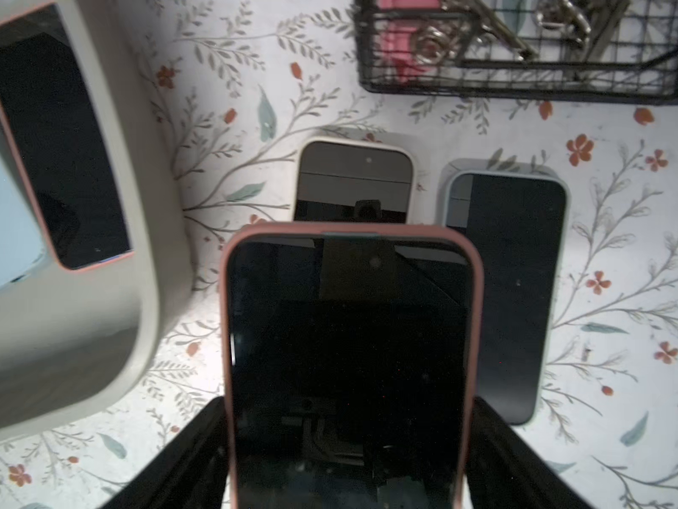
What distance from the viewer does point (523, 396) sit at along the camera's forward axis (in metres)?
0.182

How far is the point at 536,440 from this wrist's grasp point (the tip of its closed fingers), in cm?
17.8

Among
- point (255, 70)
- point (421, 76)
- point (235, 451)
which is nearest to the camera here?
point (235, 451)

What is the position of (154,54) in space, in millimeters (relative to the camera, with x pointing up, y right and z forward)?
(121, -120, 188)

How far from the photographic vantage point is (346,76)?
7.06 inches

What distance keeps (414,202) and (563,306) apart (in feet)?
0.382

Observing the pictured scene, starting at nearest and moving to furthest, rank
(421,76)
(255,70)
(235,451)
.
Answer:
(235,451)
(421,76)
(255,70)

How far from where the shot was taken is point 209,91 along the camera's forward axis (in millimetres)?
188

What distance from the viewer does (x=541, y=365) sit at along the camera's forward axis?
178 millimetres

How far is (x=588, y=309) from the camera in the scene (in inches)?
7.03

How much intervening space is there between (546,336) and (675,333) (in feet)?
0.279

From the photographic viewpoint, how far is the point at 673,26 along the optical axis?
0.155 metres

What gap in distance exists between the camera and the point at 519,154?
0.571 ft

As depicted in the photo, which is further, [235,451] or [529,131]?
[529,131]

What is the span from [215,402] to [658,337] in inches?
10.20

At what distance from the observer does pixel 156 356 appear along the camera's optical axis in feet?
0.699

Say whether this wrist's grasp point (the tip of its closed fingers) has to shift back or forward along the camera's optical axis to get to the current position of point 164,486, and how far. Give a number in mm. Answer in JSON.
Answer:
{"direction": "back", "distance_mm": 36}

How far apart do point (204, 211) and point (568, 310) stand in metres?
0.249

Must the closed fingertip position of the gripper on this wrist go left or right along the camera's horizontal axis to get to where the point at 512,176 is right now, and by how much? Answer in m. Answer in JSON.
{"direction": "right", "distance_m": 0.102}

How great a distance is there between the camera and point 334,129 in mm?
184

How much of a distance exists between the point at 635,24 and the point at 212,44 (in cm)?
25.6

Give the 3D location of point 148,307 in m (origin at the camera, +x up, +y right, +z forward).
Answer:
(-0.024, -0.091, 0.141)

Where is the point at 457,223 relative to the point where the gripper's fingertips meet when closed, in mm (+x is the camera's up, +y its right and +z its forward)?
(67, 70, 79)

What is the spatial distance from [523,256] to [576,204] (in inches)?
1.86

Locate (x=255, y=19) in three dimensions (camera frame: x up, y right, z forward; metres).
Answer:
(0.139, -0.053, 0.180)

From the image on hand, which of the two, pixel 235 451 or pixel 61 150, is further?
pixel 61 150

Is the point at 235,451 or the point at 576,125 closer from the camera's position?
the point at 235,451
